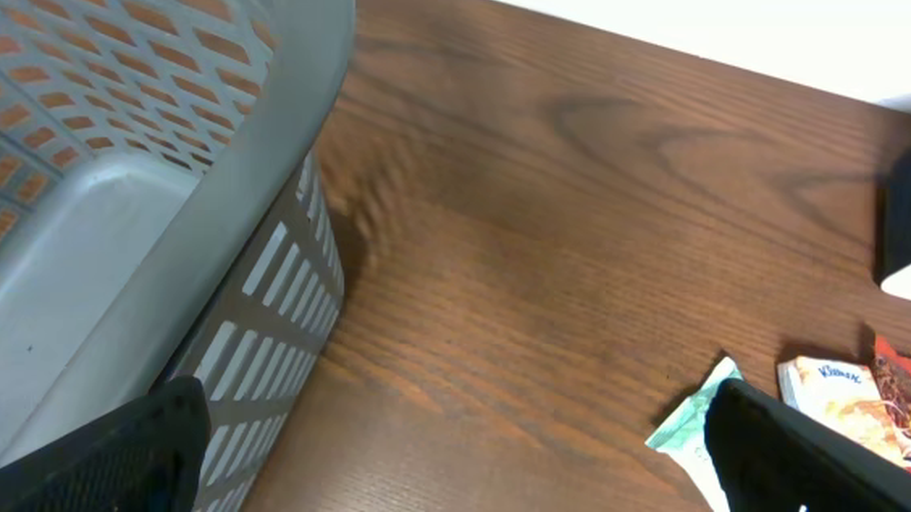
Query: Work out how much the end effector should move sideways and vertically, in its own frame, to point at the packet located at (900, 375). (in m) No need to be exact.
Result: right by 0.30; down by 0.17
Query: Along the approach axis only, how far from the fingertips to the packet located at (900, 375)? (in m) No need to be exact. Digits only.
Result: 0.20
